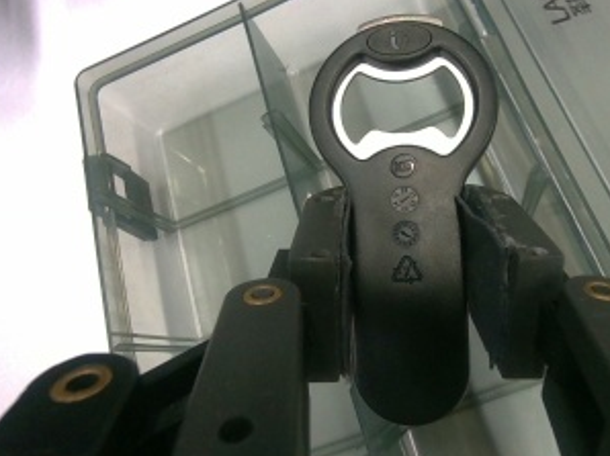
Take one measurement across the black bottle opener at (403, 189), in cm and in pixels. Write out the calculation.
Physical size ≈ 8.4 cm
Edges: (403, 19), (403, 422)
Apparent size = 422 - 19 = 403 px
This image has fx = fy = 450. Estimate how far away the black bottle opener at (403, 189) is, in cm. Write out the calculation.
Distance = focal length × physical size / apparent size = 450 × 8.4 / 403 = 9.4 cm
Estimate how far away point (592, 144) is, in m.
0.150
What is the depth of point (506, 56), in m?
0.165
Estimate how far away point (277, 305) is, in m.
0.072
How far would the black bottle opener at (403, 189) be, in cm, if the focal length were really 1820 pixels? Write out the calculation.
Distance = focal length × physical size / apparent size = 1820 × 8.4 / 403 = 37.9 cm
